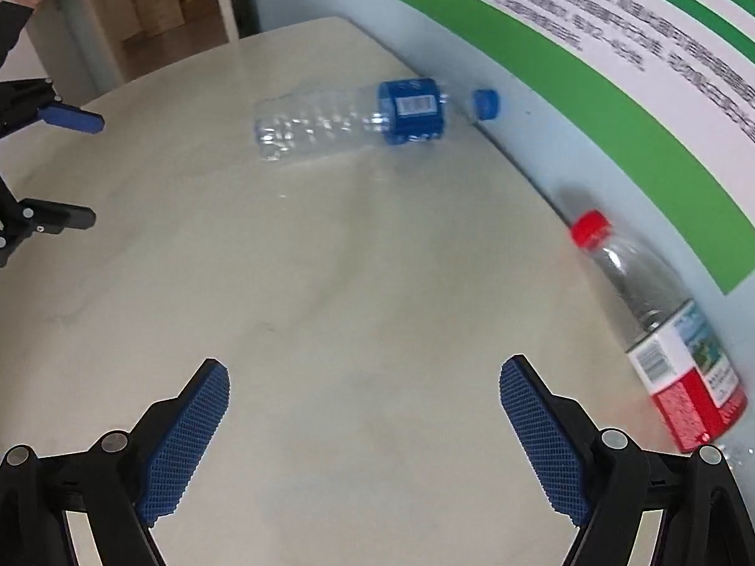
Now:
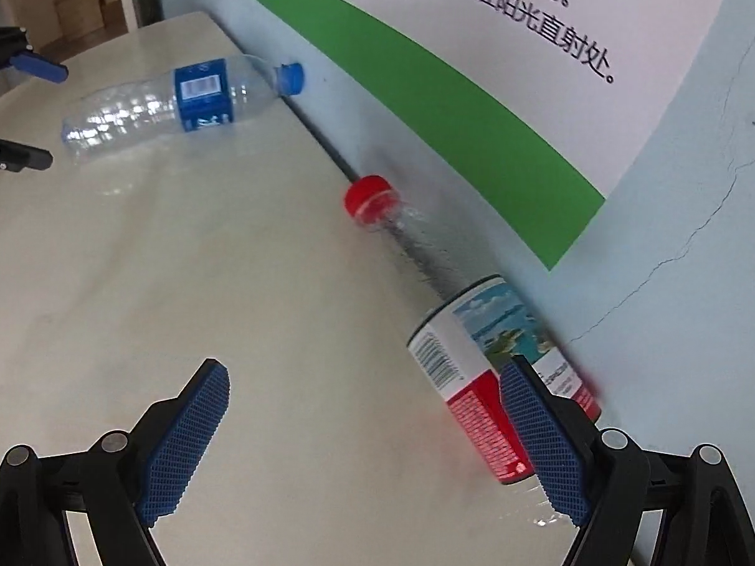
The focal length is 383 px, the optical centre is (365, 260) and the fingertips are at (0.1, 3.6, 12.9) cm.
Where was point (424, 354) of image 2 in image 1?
[647, 359]
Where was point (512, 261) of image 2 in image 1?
[697, 287]
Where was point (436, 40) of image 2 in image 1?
[664, 114]
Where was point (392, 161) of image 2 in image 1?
[601, 197]
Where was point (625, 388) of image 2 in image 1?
out of view
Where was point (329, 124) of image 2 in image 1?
[528, 153]
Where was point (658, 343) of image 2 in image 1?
out of view
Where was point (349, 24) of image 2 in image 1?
[573, 74]
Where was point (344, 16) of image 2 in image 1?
[567, 65]
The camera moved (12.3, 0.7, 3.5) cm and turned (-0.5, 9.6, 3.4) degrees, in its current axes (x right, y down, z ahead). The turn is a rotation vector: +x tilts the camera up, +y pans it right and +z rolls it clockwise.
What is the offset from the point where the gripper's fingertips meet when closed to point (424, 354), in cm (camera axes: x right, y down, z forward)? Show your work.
Match in image 1: (647, 359)
Lens distortion: too large to triangulate
Depth by eye ≈ 17.6 cm
Right of the camera = (x − centre x) × depth ÷ focal length = (424 − 365) × 17.6 ÷ 383 = 2.7 cm
Down from the camera = (y − centre y) × depth ÷ focal length = (354 − 260) × 17.6 ÷ 383 = 4.3 cm
Offset = (right, down, depth) − fingertips = (2.7, 4.3, 17.6) − (0.1, 3.6, 12.9) = (2.6, 0.7, 4.7) cm
Would closing now pinch that exact spot? no
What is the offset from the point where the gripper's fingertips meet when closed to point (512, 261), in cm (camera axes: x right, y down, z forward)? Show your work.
Match in image 1: (697, 287)
Lens distortion: too large to triangulate
Depth by eye ≈ 19.5 cm
Right of the camera ≈ 7.9 cm
Down from the camera ≈ 0.0 cm
Offset = (right, down, depth) − fingertips = (7.9, 0.0, 19.5) − (0.1, 3.6, 12.9) = (7.8, -3.6, 6.6) cm
Would closing now pinch that exact spot? no
